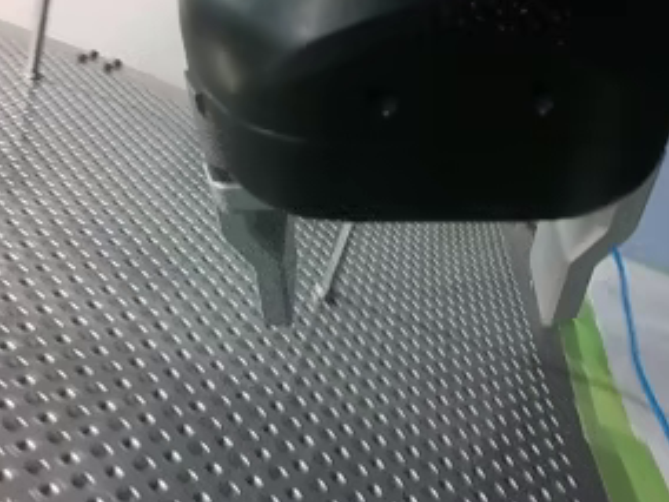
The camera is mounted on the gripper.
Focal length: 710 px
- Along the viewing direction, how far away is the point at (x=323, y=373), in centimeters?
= 43.5
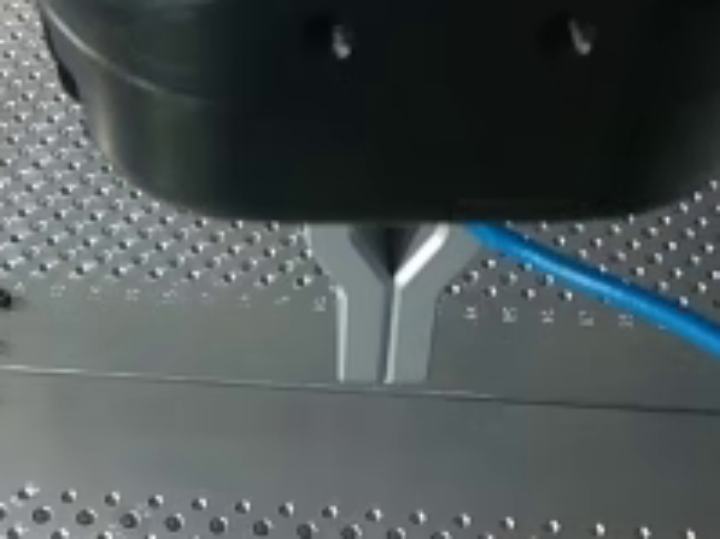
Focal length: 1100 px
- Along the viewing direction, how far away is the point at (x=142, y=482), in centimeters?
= 49.8
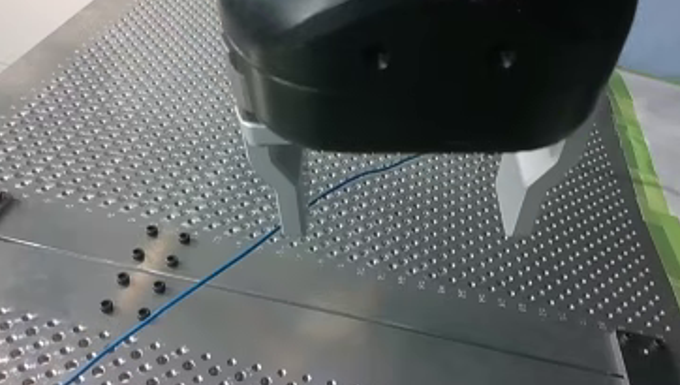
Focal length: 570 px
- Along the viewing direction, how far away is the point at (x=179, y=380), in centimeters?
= 42.7
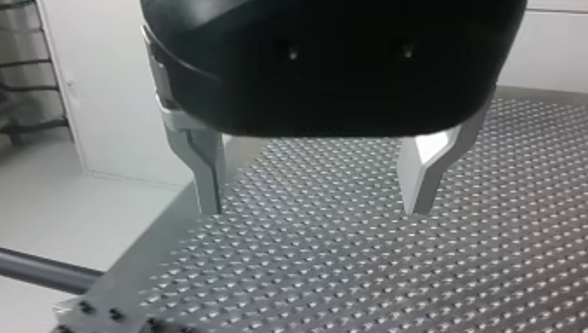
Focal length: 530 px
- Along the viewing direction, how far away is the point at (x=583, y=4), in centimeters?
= 125.8
